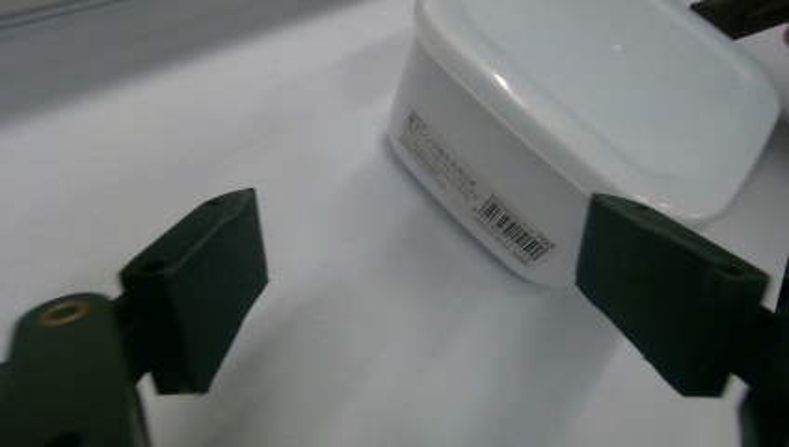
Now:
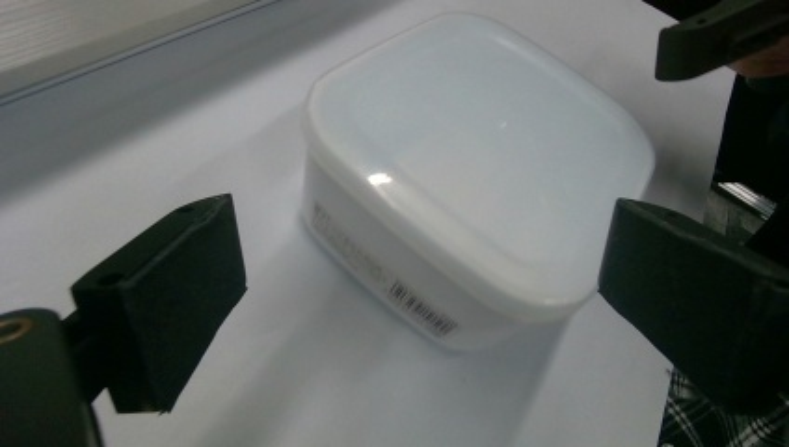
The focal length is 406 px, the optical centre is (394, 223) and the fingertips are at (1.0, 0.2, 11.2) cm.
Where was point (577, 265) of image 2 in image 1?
[707, 184]
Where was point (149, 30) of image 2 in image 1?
out of view
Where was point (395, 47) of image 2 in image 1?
out of view
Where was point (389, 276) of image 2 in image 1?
[484, 191]
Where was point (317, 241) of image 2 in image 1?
[400, 161]
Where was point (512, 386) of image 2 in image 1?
[596, 331]
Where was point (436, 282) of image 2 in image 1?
[542, 190]
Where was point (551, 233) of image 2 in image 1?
[676, 152]
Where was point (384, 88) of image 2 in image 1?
out of view
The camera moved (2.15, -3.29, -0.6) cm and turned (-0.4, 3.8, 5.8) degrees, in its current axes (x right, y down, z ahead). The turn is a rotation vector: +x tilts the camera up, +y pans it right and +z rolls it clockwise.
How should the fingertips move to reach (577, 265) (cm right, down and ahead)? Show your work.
Match in image 1: (707, 184)
Lens distortion: small
With the camera's turn undone = (707, 184) rotated by (0.4, -3.8, -5.8) degrees = (661, 154)
Shift in y = 154 - 265 = -111 px
Pixels from centre = 154 - 223 = -69 px
Depth = (focal length · move down - pixels from centre · move ahead) / shift = (406 · (-3.29) - (-69) · (-0.6)) / (-111) = (-1335.74 - 41.4) / (-111) = -1377.14 / (-111) = 12.4 cm
Right of the camera = (x - centre x) · depth / focal length = (577 - 394) · 12.4 / 406 = 5.6 cm
Down from the camera = (y - centre y) · depth / focal length = (265 - 223) · 12.4 / 406 = 1.3 cm
Offset = (right, down, depth) - fingertips = (5.6, 1.3, 12.4) - (1.0, 0.2, 11.2) = (4.6, 1.1, 1.2) cm
Would the fingertips close on that exact spot? maybe
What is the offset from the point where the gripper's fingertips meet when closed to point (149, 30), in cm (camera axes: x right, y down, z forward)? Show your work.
Match in image 1: out of view, so can't triangulate
Estimated depth ≈ 20.1 cm
Right of the camera ≈ -12.3 cm
Down from the camera ≈ -9.7 cm
Offset = (right, down, depth) - fingertips = (-12.3, -9.7, 20.1) - (1.0, 0.2, 11.2) = (-13.3, -9.9, 8.9) cm
Would the fingertips close on that exact spot? no
